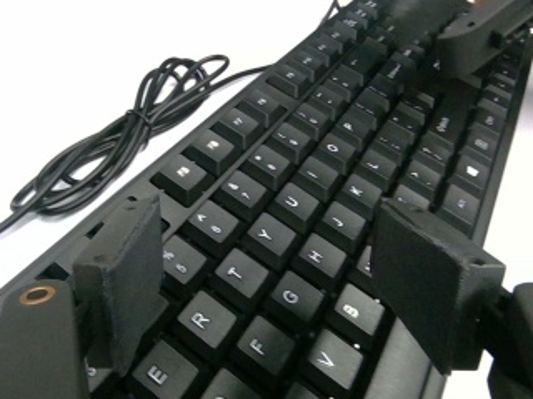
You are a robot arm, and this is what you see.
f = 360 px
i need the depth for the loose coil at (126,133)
about 15.5 centimetres
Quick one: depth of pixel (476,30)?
about 15.1 centimetres
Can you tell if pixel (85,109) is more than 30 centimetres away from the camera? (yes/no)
no
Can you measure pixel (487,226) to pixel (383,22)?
about 15.3 centimetres
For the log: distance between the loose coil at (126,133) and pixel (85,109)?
about 3.9 centimetres
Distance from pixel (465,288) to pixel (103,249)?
about 6.7 centimetres
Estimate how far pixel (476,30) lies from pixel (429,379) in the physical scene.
about 13.3 centimetres
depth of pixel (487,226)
about 16.6 centimetres
